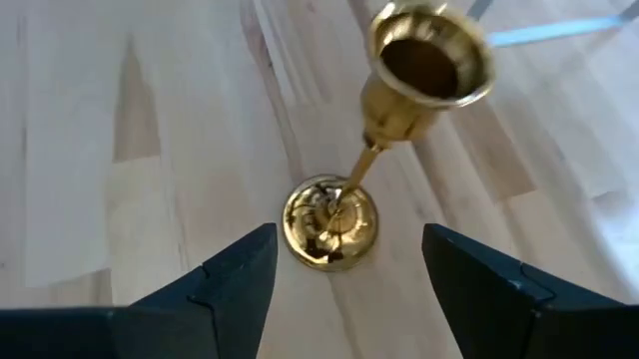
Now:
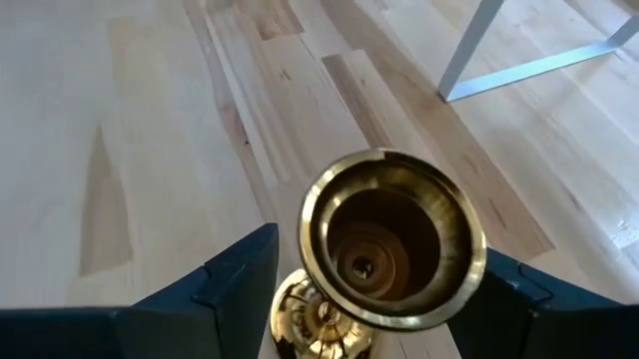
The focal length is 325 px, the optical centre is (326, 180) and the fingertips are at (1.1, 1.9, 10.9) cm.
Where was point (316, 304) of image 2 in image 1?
[323, 205]
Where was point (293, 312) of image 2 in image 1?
[303, 216]
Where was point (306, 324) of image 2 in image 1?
[317, 221]
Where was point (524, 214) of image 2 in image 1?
[514, 160]
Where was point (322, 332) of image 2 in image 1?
[330, 223]
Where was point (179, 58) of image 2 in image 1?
out of view
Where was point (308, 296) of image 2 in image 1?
[313, 201]
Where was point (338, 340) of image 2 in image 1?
[339, 234]
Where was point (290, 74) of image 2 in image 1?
[315, 7]
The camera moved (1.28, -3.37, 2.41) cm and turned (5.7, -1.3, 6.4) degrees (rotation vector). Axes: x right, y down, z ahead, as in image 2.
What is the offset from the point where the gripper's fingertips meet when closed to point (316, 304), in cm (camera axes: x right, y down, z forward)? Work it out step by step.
In image 1: (323, 205)
Lens distortion: small
Corrected for the turn = (323, 205) rotated by (-5.7, 1.3, -6.4) degrees = (335, 238)
Disparity in y = 238 - 304 = -66 px
Pixels from centre = 238 - 180 = 58 px
Depth = (focal length * move down - pixels from centre * move ahead) / disparity = (325 * (-3.37) - 58 * 2.41) / (-66) = (-1095.25 - 139.78) / (-66) = -1235.03 / (-66) = 18.7 cm
Right of the camera = (x - centre x) * depth / focal length = (316 - 326) * 18.7 / 325 = -0.6 cm
Down from the camera = (y - centre y) * depth / focal length = (304 - 180) * 18.7 / 325 = 7.1 cm
From the fingertips = (right, down, depth) - fingertips = (-0.6, 7.1, 18.7) - (1.1, 1.9, 10.9) = (-1.7, 5.2, 7.8) cm
If I closed now, would that point be between the fingertips? no
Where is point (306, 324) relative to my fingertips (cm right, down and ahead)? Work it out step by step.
In image 1: (317, 221)
Lens distortion: small
Corrected for the turn = (317, 221) rotated by (-5.7, 1.3, -6.4) degrees = (331, 255)
Disparity in y = 255 - 324 = -69 px
Pixels from centre = 255 - 180 = 75 px
Depth = (focal length * move down - pixels from centre * move ahead) / disparity = (325 * (-3.37) - 75 * 2.41) / (-69) = (-1095.25 - 180.75) / (-69) = -1276 / (-69) = 18.5 cm
Right of the camera = (x - centre x) * depth / focal length = (306 - 326) * 18.5 / 325 = -1.1 cm
Down from the camera = (y - centre y) * depth / focal length = (324 - 180) * 18.5 / 325 = 8.2 cm
From the fingertips = (right, down, depth) - fingertips = (-1.1, 8.2, 18.5) - (1.1, 1.9, 10.9) = (-2.2, 6.3, 7.6) cm
If I closed now, would that point be between the fingertips? no
